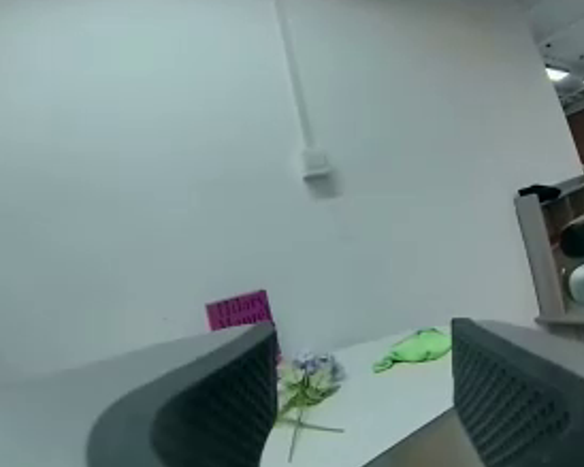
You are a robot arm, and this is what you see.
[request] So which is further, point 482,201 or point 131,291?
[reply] point 482,201
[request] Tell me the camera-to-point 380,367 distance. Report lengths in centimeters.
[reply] 73.6 cm
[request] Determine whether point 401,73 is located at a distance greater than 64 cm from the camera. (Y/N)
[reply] Y
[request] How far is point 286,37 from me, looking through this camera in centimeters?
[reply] 100.7 cm
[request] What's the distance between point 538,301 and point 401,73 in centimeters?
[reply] 123.3 cm
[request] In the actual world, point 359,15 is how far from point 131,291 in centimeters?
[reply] 126.8 cm
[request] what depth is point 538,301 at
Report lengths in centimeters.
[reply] 125.0 cm
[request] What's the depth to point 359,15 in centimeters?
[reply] 110.7 cm
